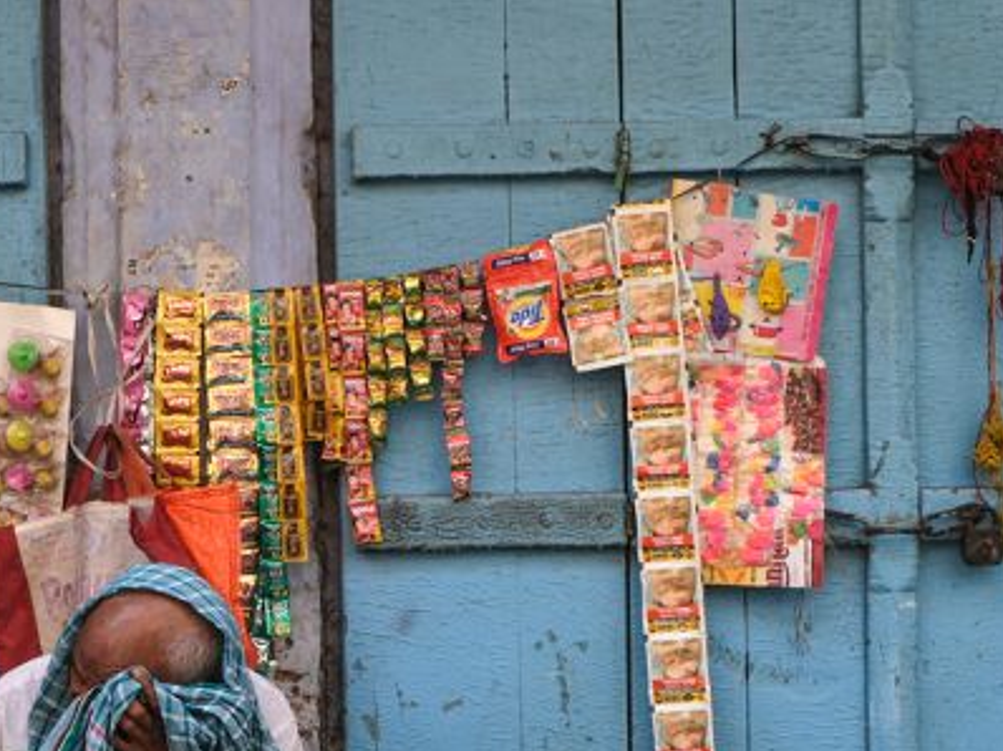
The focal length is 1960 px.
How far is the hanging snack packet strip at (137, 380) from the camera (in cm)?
422.7
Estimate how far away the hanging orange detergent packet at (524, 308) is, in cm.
416.4
